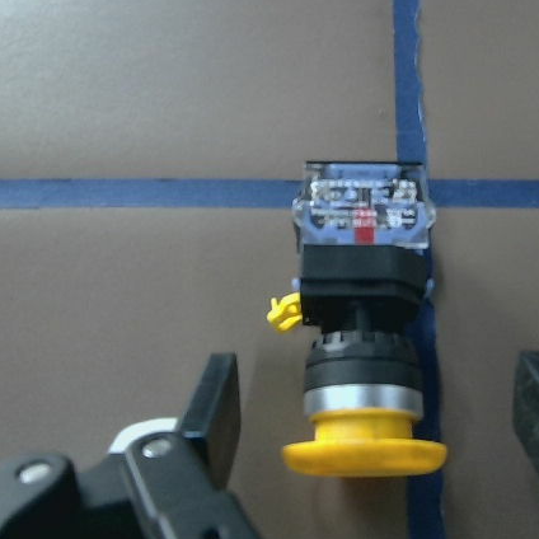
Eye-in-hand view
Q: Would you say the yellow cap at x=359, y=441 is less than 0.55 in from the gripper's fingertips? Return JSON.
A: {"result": false}
